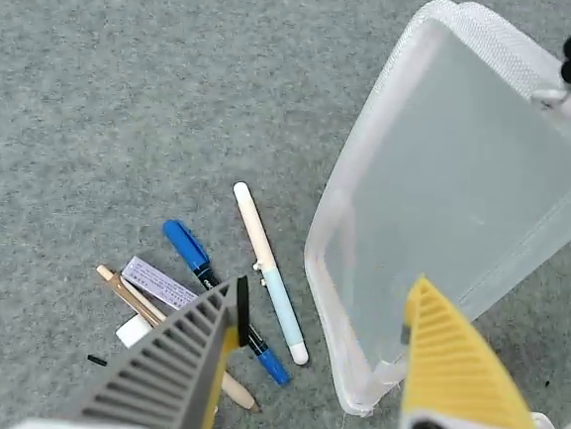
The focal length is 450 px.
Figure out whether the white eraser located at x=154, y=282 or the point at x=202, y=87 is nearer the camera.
the white eraser located at x=154, y=282

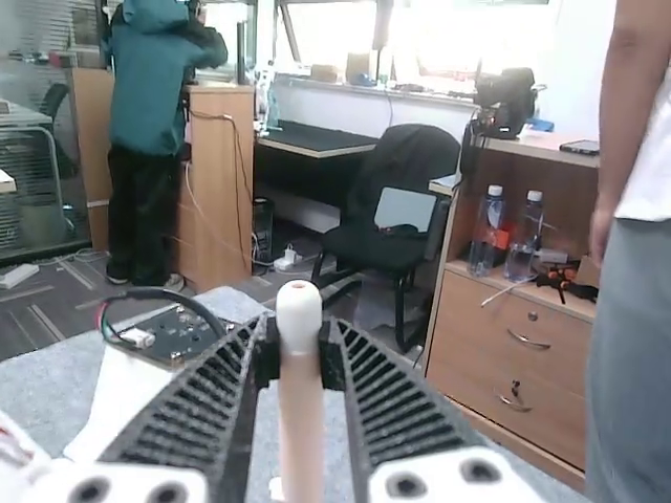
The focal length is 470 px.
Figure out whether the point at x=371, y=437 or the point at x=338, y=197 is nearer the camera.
the point at x=371, y=437

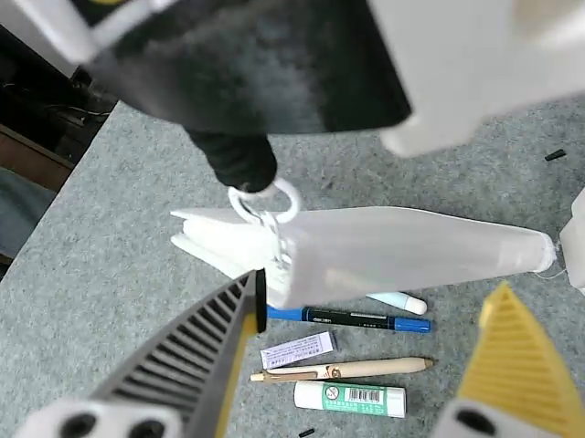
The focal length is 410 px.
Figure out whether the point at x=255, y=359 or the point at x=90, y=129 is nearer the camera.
the point at x=255, y=359

